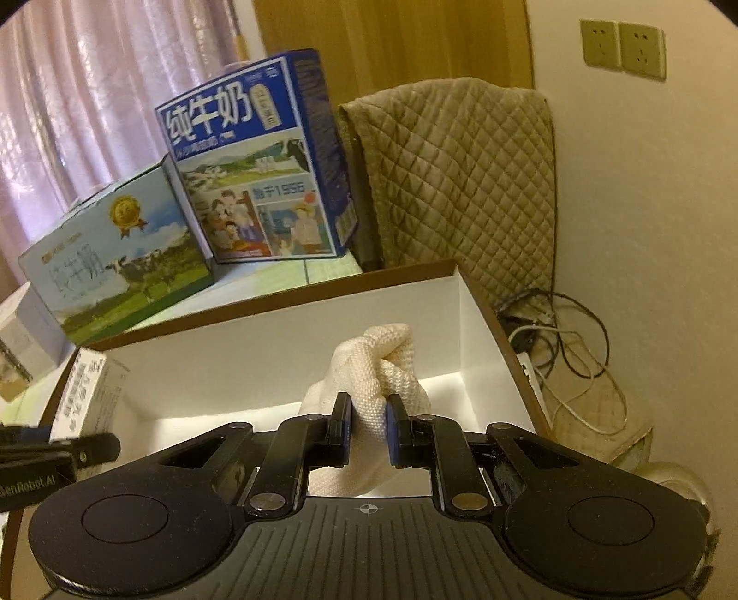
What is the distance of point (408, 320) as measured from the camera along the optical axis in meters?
0.25

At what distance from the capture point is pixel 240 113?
342 mm

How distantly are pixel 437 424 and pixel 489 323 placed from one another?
4.13 inches

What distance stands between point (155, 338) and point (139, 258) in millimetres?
248

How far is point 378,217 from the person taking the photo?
543 millimetres

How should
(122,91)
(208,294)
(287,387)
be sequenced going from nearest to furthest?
1. (287,387)
2. (208,294)
3. (122,91)

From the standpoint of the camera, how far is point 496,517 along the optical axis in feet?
0.17

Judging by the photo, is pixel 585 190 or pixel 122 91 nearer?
pixel 585 190

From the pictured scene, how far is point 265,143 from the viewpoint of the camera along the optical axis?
367 millimetres

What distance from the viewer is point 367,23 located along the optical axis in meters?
0.39

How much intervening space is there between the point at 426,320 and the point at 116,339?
257 mm

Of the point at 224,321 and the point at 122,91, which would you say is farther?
the point at 122,91

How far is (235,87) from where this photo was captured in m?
0.32

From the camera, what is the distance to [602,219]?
534mm

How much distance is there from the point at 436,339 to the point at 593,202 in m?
0.53

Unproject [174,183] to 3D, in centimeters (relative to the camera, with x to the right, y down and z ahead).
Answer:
(-26.2, -18.6, 39.0)

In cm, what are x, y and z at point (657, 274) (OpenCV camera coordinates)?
(50.8, -8.0, 44.1)

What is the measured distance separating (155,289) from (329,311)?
1.170ft

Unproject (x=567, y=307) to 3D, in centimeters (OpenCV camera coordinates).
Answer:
(46.6, -3.0, 70.8)

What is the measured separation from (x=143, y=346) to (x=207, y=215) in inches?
11.36

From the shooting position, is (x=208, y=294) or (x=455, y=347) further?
(x=208, y=294)

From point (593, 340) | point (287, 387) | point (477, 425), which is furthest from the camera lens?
point (593, 340)

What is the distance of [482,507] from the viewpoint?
0.180ft
